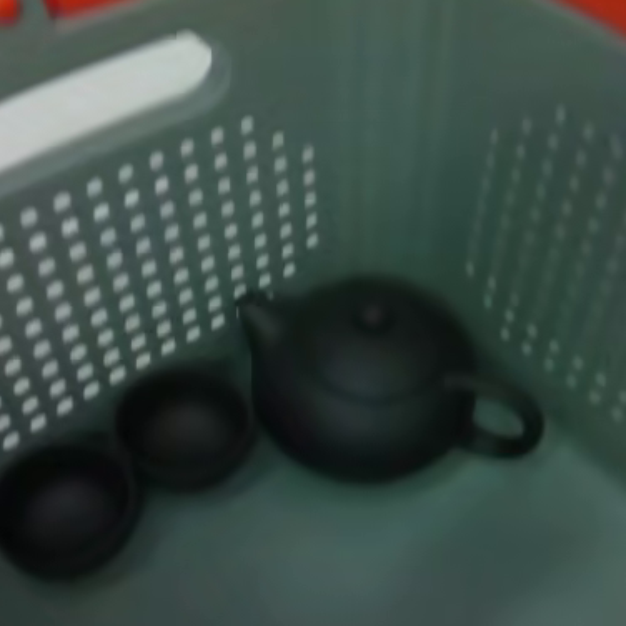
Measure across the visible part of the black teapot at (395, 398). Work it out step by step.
Actual span ~ 6.9 cm
Opposite edges: (376, 279), (408, 471)
Span in pixels = sqrt((408 - 376)**2 + (471 - 279)**2) = 195 px
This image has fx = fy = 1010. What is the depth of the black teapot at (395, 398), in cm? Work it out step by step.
Depth = focal length * actual span / span in pixels = 1010 * 6.9 / 195 = 35.7 cm
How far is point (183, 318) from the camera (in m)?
0.336
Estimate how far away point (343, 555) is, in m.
0.346
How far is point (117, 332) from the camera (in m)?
0.321
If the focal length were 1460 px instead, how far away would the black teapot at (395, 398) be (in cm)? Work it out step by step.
Depth = focal length * actual span / span in pixels = 1460 * 6.9 / 195 = 51.7 cm
